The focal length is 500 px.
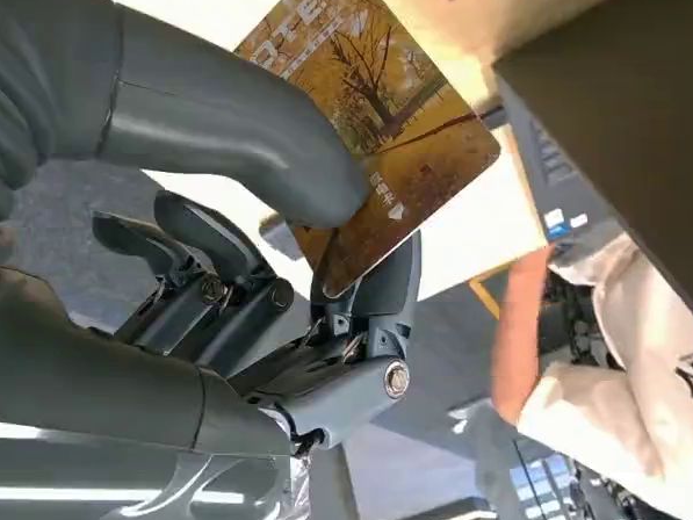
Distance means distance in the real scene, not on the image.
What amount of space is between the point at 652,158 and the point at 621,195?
25mm

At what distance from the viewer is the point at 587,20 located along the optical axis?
32.1 cm

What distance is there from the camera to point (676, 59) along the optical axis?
0.838 ft

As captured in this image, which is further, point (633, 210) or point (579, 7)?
point (579, 7)

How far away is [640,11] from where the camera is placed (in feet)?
0.976

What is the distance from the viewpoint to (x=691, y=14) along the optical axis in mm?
275

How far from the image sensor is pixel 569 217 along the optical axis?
456 millimetres

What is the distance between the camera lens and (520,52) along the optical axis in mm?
332

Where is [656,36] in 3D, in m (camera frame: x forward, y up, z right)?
(0.276, 0.126, 0.174)

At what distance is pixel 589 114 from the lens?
258 millimetres

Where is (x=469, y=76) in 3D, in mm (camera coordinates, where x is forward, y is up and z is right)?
(356, 131, 88)

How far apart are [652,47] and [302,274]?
346mm

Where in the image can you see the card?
(380, 115)

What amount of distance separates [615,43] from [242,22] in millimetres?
221

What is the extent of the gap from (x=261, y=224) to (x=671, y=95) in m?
0.316

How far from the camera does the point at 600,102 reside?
0.854ft
